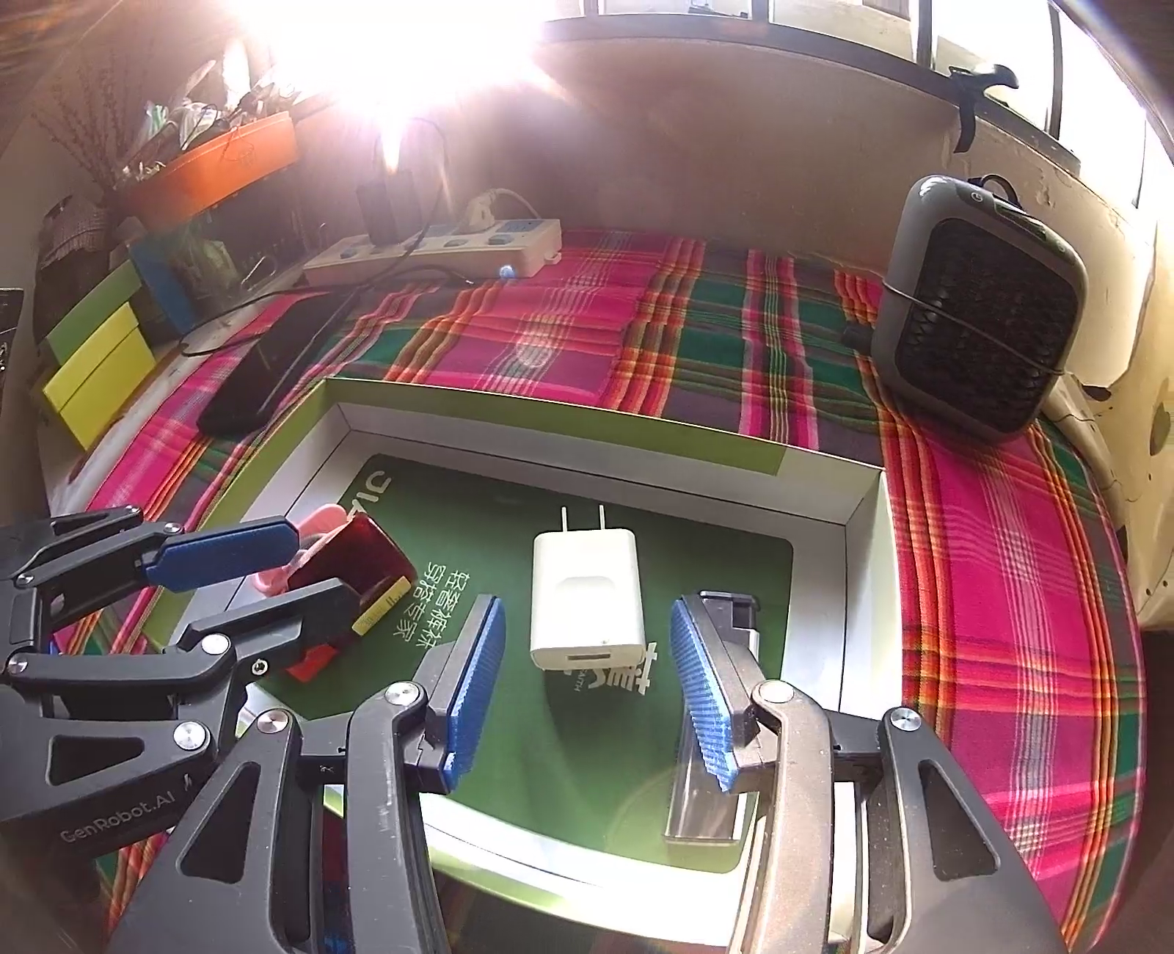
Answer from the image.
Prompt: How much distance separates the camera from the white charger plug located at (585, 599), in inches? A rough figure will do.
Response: Around 5 inches.

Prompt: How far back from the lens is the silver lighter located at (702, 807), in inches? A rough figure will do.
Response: Around 4 inches.

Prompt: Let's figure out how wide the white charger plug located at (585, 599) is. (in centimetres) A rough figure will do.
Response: Around 3 centimetres.

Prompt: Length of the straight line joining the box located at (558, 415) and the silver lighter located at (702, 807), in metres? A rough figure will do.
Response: Around 0.14 metres.

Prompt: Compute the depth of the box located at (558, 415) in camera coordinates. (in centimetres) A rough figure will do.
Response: Around 16 centimetres.

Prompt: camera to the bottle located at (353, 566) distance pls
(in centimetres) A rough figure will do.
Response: Around 13 centimetres.

